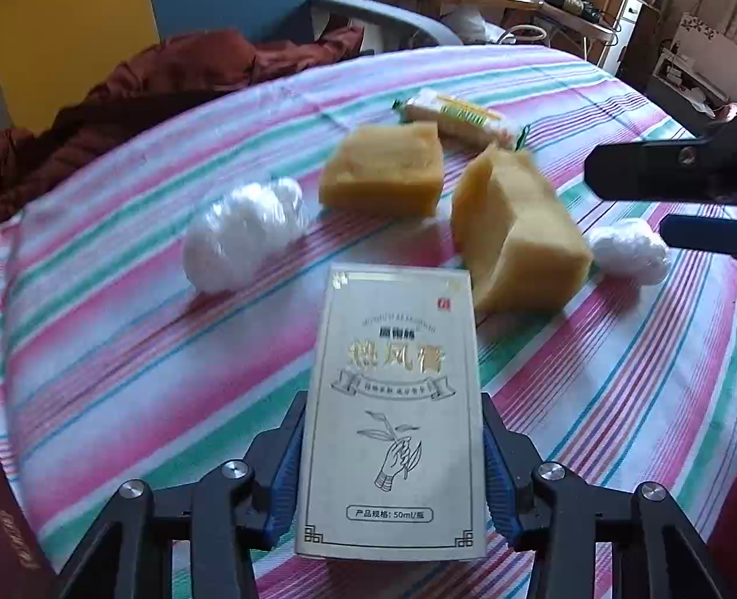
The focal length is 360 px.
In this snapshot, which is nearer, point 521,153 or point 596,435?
point 596,435

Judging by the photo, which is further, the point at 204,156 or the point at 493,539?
the point at 204,156

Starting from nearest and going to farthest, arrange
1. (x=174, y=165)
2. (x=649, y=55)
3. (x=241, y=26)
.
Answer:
(x=174, y=165), (x=241, y=26), (x=649, y=55)

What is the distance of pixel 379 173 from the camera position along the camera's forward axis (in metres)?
0.19

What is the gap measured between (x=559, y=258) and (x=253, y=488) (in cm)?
14.6

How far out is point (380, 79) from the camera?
0.32 m

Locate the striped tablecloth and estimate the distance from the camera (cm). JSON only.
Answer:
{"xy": [99, 317], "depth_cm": 16.6}

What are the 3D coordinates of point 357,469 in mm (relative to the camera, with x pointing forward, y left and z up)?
(85, 3, -43)

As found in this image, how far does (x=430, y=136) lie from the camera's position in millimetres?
204

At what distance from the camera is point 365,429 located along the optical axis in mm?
90

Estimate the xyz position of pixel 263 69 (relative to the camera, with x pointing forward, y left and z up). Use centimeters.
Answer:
(37.0, 13.5, 28.6)

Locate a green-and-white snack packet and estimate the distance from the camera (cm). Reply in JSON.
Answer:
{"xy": [461, 120], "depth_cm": 24.7}

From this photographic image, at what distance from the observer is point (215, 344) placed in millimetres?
163

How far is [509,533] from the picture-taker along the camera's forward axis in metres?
0.06

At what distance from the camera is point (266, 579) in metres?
0.11

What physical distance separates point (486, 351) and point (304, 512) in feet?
0.38

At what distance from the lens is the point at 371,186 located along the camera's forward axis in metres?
0.19

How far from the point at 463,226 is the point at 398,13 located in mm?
607

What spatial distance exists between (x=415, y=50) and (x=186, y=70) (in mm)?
285
